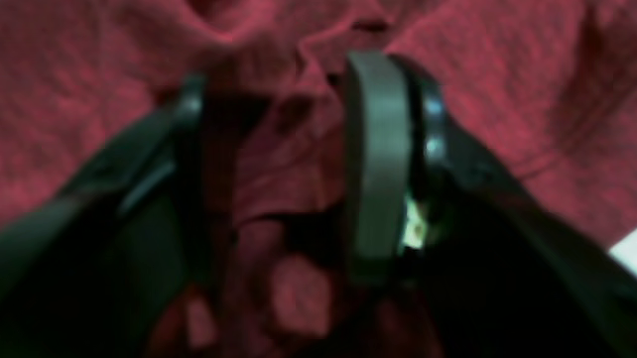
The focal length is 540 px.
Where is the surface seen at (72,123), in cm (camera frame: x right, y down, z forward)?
(-6.7, -1.5, 14.5)

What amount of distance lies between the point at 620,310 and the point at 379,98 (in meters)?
0.05

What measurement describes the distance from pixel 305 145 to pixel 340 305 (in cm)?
3.7

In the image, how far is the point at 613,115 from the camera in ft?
0.40

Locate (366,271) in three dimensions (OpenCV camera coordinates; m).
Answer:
(0.009, 0.017, 0.101)

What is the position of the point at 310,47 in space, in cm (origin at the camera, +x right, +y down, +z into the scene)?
(-0.2, -3.1, 12.4)

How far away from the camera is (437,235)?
0.303 feet

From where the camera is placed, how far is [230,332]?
0.12m

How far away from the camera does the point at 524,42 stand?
130 mm

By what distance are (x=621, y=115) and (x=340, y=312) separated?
0.253ft

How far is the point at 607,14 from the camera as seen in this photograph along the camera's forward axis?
0.408ft

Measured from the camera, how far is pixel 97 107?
143mm

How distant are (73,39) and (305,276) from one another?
0.296 feet

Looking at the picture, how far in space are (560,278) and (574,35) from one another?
8.7cm

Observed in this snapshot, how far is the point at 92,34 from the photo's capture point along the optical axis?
142 mm

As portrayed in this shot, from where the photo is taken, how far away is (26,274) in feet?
0.21

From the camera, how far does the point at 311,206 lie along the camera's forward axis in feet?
0.41
